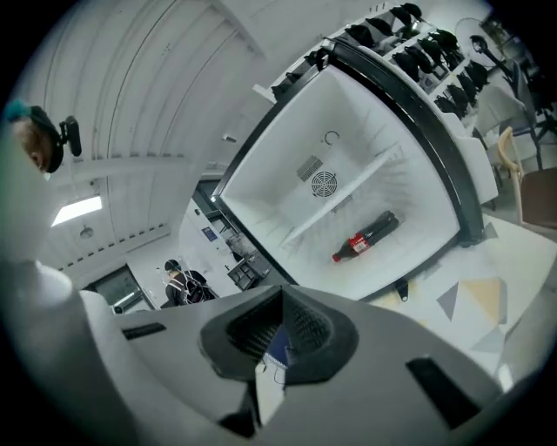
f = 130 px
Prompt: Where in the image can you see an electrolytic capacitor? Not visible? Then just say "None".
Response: None

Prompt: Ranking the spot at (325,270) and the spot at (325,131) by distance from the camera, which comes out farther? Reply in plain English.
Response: Of the spot at (325,270) and the spot at (325,131), the one sitting further away is the spot at (325,270).

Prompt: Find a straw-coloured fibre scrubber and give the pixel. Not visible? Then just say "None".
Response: None

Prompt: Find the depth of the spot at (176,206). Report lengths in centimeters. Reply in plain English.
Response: The distance from the camera to the spot at (176,206) is 217.5 cm.

